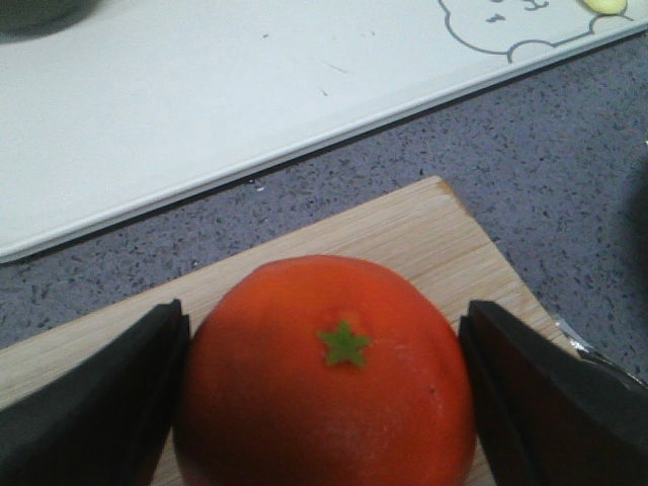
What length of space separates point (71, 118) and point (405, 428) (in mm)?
191

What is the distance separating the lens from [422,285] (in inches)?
6.56

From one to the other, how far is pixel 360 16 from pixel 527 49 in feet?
0.28

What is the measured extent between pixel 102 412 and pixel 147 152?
146mm

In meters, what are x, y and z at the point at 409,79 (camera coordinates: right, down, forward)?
(0.040, -0.067, 0.238)

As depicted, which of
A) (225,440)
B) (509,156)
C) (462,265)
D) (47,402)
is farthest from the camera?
(509,156)

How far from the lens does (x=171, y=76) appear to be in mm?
231

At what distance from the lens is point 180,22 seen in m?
0.25

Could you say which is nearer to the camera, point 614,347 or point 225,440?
point 225,440

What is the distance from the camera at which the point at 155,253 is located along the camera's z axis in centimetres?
18.3

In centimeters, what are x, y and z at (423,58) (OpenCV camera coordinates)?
(4.9, -8.0, 24.6)

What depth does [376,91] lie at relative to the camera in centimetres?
23.2

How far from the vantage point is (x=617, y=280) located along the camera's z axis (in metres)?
0.19

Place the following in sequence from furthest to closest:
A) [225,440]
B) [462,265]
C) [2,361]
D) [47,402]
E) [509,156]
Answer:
[509,156] → [462,265] → [2,361] → [225,440] → [47,402]

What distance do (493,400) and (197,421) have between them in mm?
58

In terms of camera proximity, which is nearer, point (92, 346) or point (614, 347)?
point (92, 346)

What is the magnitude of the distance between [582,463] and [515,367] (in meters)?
0.02

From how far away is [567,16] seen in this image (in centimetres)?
26.9

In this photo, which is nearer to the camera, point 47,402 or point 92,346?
point 47,402

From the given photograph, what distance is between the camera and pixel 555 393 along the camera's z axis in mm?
78

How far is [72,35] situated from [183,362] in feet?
0.66

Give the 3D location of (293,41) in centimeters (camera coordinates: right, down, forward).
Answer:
(-1.6, -8.9, 24.8)

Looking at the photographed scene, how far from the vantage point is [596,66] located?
0.837 feet
